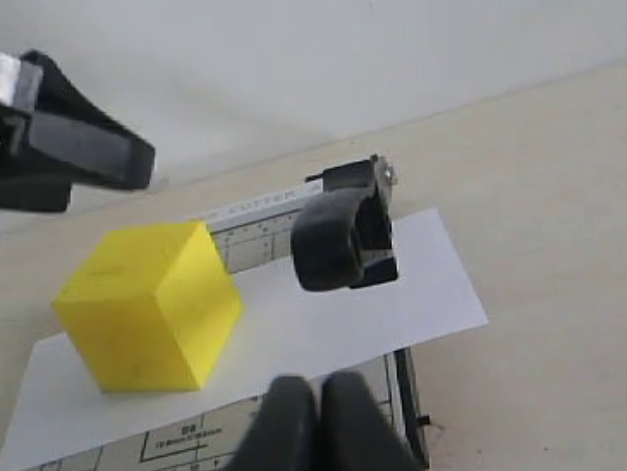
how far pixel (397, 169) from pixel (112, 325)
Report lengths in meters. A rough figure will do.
0.28 m

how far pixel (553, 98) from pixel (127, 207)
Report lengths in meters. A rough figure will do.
0.36 m

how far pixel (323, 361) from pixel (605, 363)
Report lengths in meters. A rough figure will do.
0.13 m

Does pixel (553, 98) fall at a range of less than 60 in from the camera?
yep

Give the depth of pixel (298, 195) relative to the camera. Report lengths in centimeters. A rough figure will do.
55 cm

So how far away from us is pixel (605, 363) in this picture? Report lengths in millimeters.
404 mm

